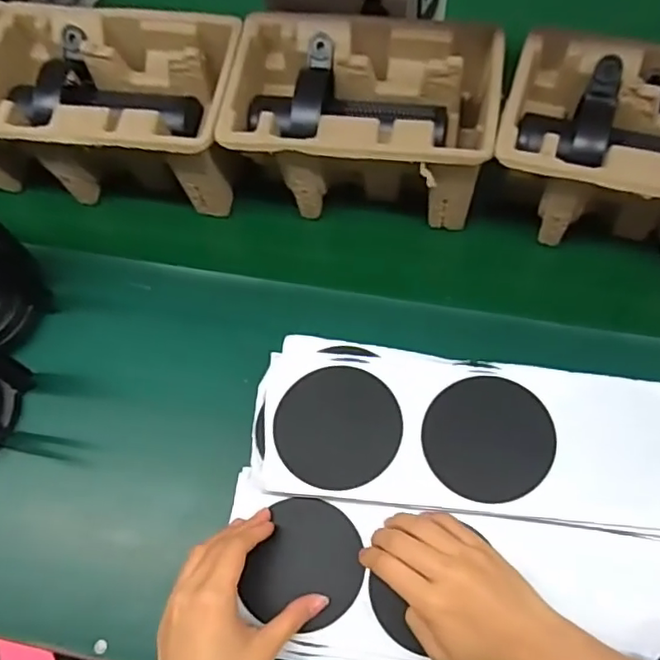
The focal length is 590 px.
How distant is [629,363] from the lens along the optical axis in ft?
1.73

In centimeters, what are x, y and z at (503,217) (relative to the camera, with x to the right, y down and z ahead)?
(16.3, -10.0, 56.6)

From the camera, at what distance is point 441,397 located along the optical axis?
0.43m

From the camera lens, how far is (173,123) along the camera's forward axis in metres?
0.56

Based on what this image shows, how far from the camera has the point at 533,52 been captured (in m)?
0.52

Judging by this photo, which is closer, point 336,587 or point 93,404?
point 336,587

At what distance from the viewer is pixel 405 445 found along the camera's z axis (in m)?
0.42

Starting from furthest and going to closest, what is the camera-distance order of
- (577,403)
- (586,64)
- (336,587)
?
(586,64)
(577,403)
(336,587)

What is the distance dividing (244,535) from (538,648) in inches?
7.97

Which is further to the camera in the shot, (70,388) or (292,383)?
(70,388)

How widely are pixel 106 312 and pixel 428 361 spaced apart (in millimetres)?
306

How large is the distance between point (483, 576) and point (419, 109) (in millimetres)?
405

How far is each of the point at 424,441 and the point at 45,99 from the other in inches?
17.27

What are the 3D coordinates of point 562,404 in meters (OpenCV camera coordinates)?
(0.178, 0.059, 0.441)

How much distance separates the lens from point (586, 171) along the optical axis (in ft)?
1.56

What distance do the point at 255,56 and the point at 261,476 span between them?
37.0cm

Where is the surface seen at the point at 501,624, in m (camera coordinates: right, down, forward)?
(0.106, 0.182, 0.336)

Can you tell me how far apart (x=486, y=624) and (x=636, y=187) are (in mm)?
341

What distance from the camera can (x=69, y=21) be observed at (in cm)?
59.3

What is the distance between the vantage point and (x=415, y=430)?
0.43 metres

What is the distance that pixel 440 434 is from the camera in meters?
0.42

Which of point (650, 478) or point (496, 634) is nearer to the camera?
point (496, 634)

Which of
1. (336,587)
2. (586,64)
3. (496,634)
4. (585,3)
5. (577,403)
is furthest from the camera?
(585,3)
